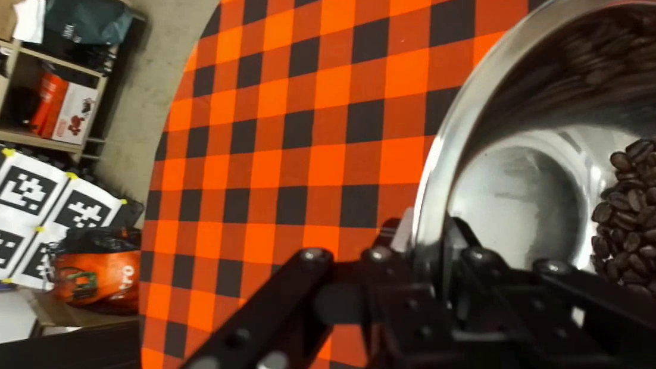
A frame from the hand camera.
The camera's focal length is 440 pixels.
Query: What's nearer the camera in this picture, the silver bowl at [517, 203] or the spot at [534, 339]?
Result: Closer: the spot at [534, 339]
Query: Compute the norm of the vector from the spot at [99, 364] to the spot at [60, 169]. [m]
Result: Around 0.949 m, point to point.
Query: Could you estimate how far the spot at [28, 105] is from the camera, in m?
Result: Its depth is about 2.117 m.
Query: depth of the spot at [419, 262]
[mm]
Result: The spot at [419, 262] sits about 124 mm away.
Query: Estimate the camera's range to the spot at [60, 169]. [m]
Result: 1.943 m, roughly.
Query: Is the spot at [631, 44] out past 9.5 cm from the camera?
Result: yes
